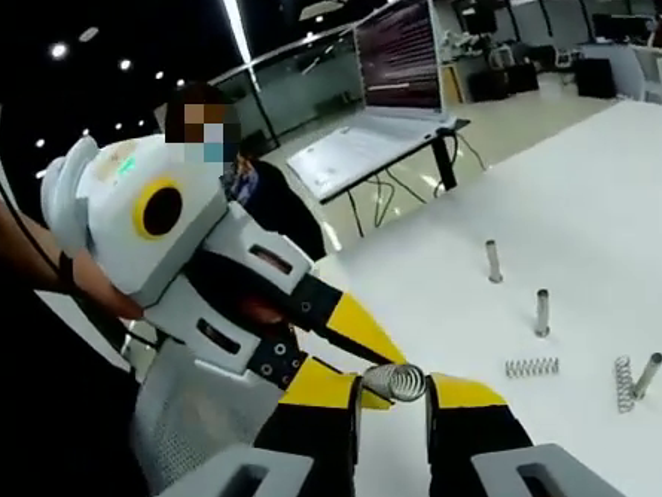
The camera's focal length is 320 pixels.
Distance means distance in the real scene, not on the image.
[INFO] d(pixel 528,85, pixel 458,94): 3.8 ft
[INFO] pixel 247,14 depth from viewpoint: 12.5 ft
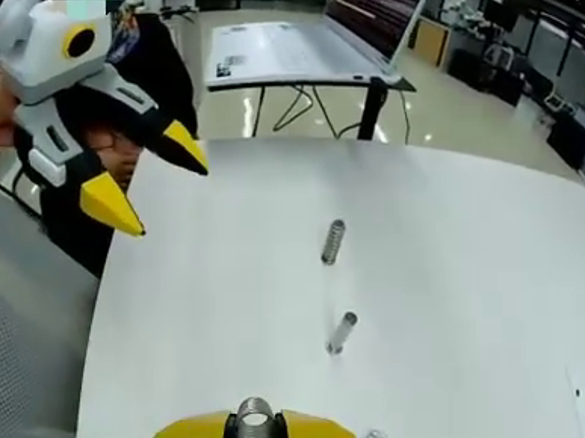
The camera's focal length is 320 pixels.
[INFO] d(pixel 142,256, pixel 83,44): 0.8 ft
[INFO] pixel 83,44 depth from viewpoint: 0.5 ft
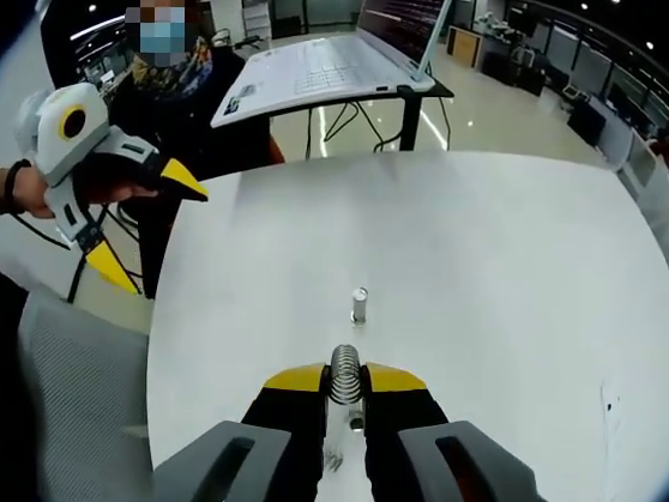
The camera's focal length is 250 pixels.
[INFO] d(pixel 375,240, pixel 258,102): 0.7 ft
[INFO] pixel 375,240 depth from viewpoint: 1.0 ft
